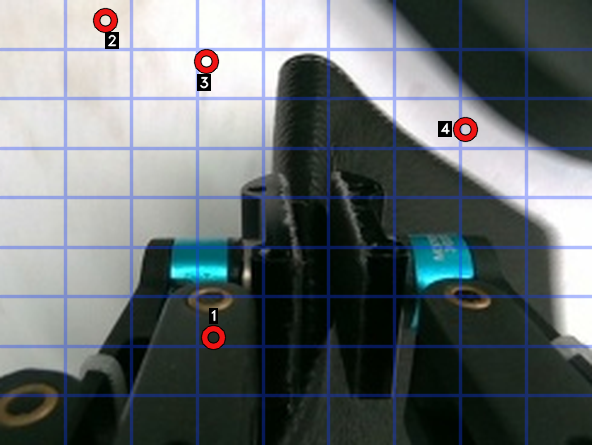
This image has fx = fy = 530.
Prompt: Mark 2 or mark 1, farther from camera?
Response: Mark 2 is farther.

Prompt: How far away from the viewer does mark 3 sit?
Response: About 184 millimetres from the camera.

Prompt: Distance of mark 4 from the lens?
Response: About 212 millimetres from the camera.

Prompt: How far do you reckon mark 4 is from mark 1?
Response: My estimate is 170 millimetres.

